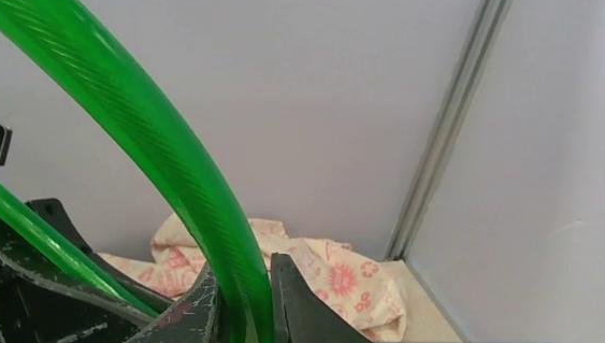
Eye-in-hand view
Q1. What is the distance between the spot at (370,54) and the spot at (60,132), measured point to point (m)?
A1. Around 0.443 metres.

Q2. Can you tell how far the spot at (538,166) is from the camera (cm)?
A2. That's 64.8 centimetres.

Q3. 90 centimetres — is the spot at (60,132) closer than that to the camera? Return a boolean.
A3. true

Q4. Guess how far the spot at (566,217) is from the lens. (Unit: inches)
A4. Roughly 24.0 inches from the viewpoint.

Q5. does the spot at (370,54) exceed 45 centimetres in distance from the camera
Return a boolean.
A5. true

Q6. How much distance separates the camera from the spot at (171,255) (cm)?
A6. The depth is 69.3 centimetres.

